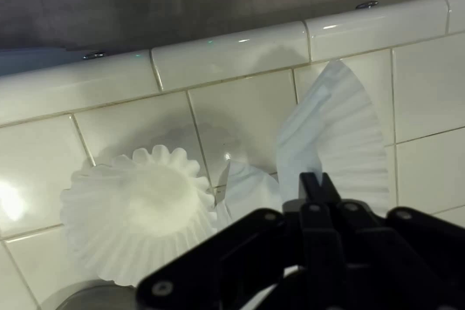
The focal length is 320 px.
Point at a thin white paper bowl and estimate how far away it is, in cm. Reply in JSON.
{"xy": [136, 215], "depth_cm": 35.7}
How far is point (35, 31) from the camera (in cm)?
111.8
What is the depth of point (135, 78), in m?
0.313
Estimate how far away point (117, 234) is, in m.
0.345
